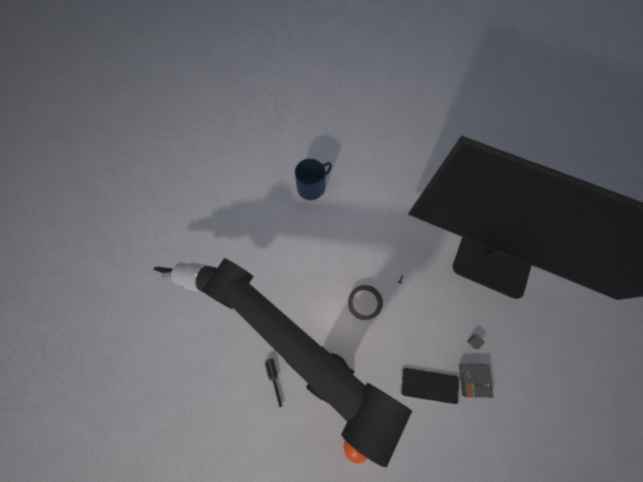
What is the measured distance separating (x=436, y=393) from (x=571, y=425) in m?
0.364

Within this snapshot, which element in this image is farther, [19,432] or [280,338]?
[19,432]

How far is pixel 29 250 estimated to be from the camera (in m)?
1.000

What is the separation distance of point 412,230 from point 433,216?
0.141 meters

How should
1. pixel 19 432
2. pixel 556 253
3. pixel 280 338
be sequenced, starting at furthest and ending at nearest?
1. pixel 19 432
2. pixel 556 253
3. pixel 280 338

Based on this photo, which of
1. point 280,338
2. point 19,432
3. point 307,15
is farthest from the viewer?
point 307,15

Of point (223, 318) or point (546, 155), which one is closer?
point (223, 318)

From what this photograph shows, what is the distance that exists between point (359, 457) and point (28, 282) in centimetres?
106.8

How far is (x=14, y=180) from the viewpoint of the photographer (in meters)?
1.071

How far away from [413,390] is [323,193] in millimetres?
639

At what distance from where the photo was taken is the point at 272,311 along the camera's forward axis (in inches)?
26.34

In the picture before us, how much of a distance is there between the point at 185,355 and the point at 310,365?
0.501 metres

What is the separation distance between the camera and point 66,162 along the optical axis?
109.2 cm

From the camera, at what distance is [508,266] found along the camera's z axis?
982 millimetres

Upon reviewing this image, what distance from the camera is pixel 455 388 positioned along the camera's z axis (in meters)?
0.881

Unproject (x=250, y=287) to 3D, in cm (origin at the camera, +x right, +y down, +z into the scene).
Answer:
(-15.9, 10.5, 72.6)

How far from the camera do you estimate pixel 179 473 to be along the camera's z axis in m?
0.826

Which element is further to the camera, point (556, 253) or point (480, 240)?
point (480, 240)

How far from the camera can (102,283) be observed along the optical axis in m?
0.970

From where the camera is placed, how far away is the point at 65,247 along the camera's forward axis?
3.291 feet

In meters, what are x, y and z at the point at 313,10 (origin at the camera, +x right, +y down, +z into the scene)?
(-0.030, -0.932, 1.304)

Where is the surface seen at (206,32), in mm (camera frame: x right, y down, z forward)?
(-452, -818, 1267)

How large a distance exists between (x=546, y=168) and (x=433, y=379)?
1.988 feet
